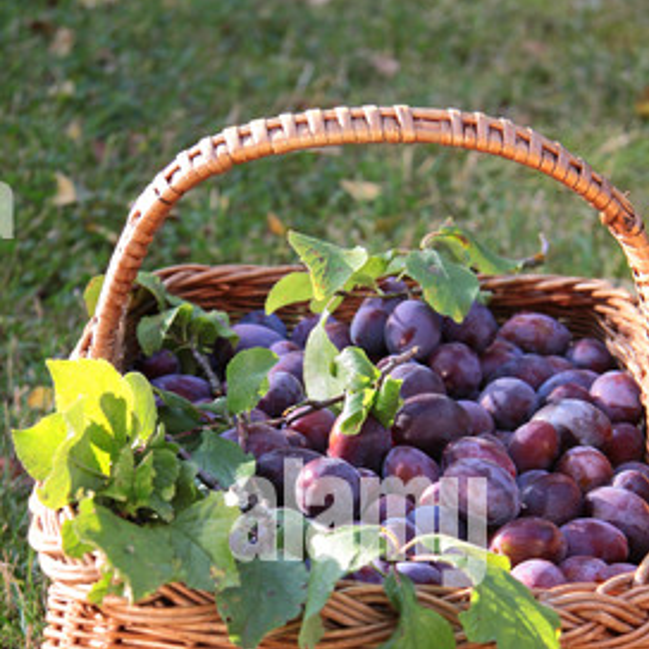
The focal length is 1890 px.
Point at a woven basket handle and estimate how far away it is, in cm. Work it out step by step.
Location: (373, 134)
Opposite edges: (149, 187), (640, 220)
Size in pixels = √((640 − 149)² + (220 − 187)²) = 492 px
True size ≈ 27.9 cm
Distance = focal length × true size / size in pixels = 1890 × 27.9 / 492 = 107.2 cm
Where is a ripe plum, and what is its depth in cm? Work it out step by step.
Location: (430, 423)
Opposite edges: (392, 430), (468, 416)
Size in pixels = √((468 − 392)² + (430 − 416)²) = 77 px
True size ≈ 4.8 cm
Distance = focal length × true size / size in pixels = 1890 × 4.8 / 77 = 117.8 cm
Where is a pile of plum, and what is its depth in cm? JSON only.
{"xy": [464, 435], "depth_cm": 117.7}
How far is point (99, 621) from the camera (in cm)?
100.9
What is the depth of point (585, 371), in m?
1.276
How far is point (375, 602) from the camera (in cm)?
98.1
